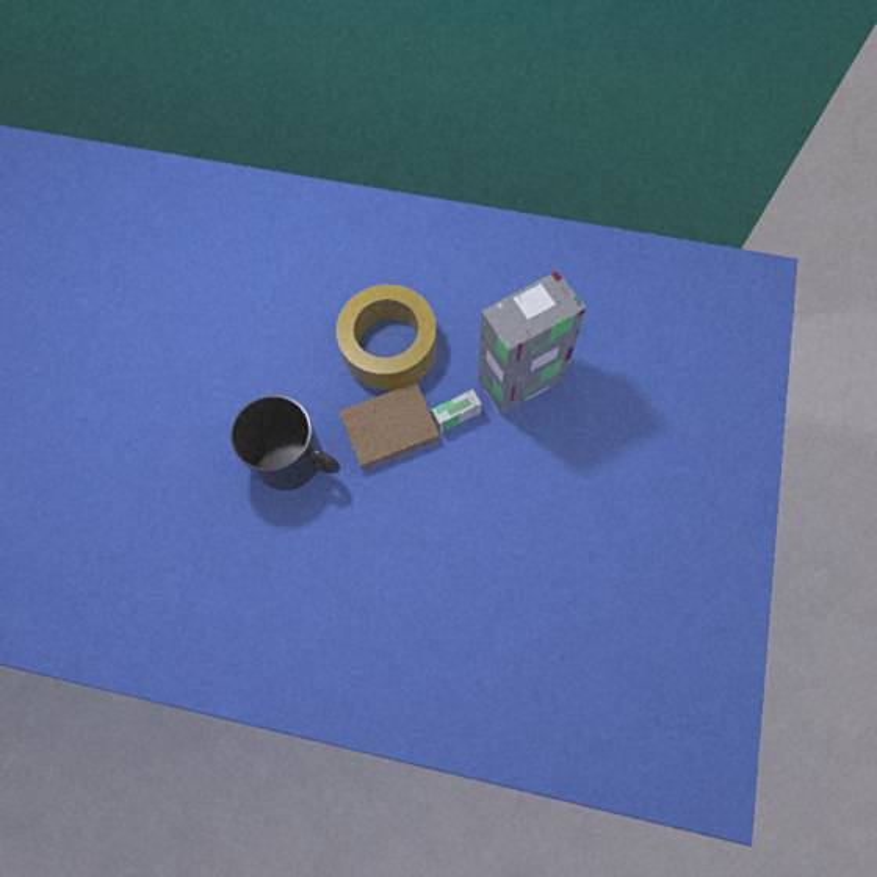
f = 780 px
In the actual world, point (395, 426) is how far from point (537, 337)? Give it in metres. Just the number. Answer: 0.212
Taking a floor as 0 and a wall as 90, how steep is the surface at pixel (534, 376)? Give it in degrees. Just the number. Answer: 90
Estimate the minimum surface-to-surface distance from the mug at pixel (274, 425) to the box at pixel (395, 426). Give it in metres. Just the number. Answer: 0.025
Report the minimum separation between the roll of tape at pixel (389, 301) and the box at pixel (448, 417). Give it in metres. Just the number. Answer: 0.051
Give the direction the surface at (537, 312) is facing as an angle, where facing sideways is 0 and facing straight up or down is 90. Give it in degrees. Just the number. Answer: 90
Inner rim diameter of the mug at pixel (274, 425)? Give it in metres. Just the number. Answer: 0.082
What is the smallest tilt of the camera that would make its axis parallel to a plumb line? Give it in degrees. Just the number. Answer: 20
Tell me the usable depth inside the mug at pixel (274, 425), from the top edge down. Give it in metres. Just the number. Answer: 0.078
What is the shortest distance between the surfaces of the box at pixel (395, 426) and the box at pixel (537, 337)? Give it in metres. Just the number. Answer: 0.070
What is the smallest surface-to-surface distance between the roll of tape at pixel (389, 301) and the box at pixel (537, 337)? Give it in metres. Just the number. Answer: 0.059
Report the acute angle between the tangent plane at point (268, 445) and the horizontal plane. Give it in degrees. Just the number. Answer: 1
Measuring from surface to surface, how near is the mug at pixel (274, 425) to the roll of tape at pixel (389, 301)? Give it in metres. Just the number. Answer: 0.082
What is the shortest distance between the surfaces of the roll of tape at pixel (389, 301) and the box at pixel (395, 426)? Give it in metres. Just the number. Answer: 0.006
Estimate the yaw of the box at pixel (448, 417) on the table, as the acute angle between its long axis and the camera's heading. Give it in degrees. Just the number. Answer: 68
